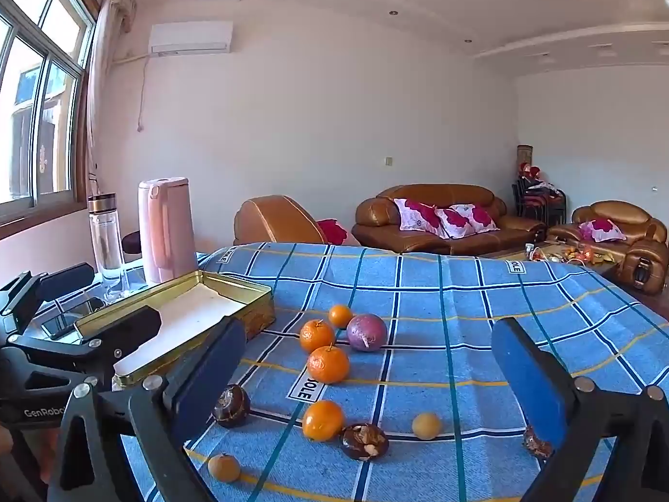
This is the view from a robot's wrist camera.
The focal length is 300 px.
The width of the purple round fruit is 0.054 metres.
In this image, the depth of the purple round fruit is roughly 0.348 metres.
